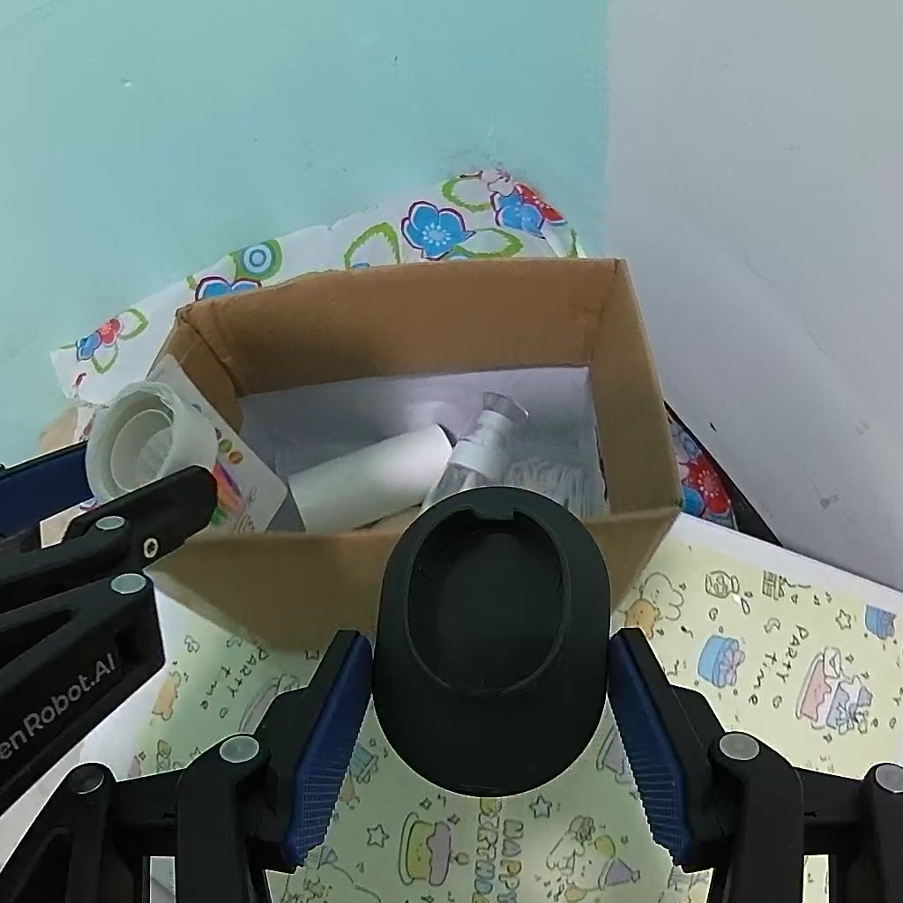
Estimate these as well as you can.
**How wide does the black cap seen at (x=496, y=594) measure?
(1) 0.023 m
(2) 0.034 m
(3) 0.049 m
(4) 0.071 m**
3

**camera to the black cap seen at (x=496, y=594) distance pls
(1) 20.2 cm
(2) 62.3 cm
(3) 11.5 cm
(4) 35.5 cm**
3

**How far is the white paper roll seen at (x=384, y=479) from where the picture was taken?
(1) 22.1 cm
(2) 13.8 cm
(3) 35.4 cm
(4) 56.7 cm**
3

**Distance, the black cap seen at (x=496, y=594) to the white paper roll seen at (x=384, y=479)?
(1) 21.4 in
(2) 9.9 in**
2

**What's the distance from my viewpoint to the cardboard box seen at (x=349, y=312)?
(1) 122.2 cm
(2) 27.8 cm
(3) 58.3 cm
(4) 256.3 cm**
2

